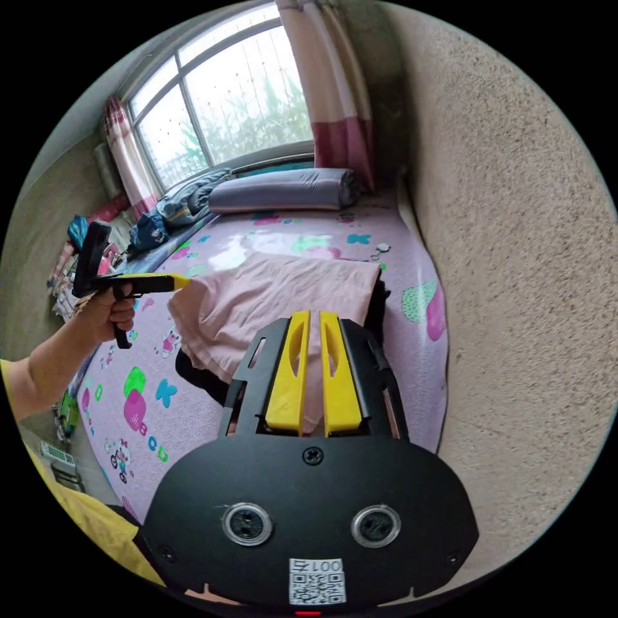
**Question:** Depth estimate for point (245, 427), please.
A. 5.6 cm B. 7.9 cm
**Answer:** A

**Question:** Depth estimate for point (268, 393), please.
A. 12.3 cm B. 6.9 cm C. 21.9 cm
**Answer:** B

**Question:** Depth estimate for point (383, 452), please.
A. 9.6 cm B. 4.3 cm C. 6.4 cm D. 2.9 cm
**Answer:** B

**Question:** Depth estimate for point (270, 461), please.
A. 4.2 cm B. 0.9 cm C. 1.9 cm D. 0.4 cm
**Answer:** A

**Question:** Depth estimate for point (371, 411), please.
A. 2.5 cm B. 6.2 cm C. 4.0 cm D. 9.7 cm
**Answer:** B

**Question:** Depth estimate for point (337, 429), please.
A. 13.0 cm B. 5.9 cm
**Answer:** B

